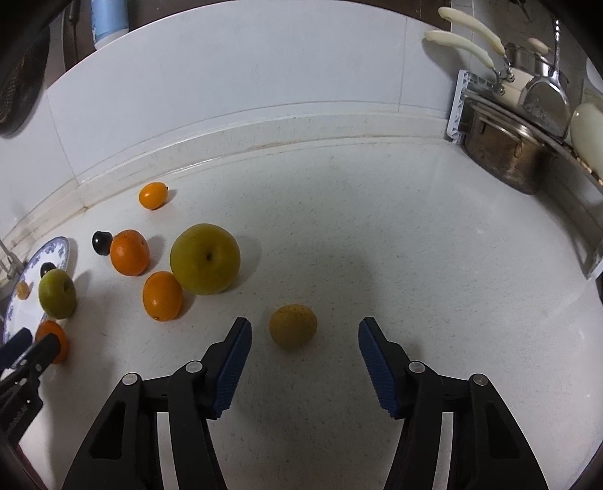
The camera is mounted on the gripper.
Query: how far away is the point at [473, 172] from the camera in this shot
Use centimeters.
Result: 29.0cm.
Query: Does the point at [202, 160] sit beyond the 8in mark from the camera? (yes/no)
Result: Yes.
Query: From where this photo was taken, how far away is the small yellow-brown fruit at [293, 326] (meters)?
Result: 0.120m.
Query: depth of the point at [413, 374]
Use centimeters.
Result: 6.9cm.
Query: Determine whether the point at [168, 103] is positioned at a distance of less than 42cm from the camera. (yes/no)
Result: Yes.
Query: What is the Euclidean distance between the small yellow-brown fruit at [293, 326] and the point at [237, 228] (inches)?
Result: 4.6in.
